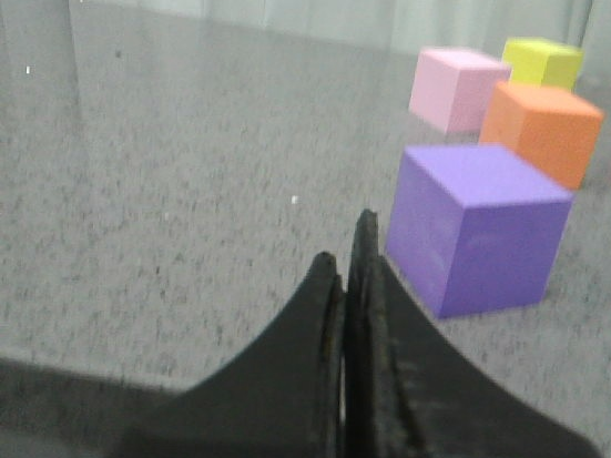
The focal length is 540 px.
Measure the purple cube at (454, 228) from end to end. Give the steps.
True span: about 8.2 cm
Edge pixels: (392, 217), (557, 247)
Apparent span = sqrt((557 - 392)^2 + (247 - 217)^2) = 168 px
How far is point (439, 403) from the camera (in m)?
0.065
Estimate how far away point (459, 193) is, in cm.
23.7
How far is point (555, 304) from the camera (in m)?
0.274
